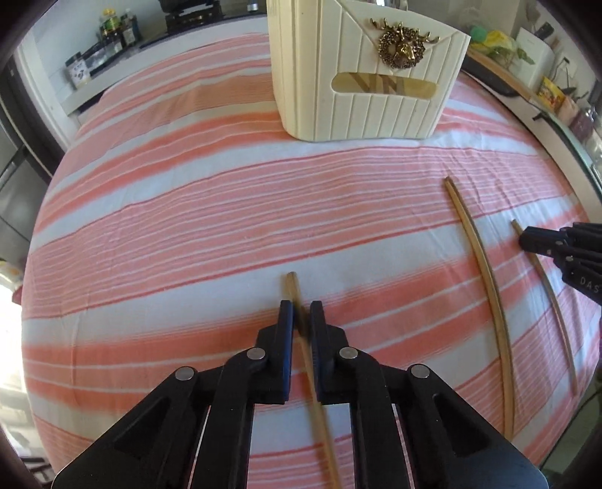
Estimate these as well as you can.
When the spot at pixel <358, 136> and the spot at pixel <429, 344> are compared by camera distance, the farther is the spot at pixel <358, 136>.
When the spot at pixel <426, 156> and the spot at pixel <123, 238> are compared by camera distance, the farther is the spot at pixel <426, 156>.
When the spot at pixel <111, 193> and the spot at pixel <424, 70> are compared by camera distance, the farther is the spot at pixel <111, 193>.
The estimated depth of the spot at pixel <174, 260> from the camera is 5.3 in.
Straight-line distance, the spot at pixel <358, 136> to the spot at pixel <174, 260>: 6.9 in.
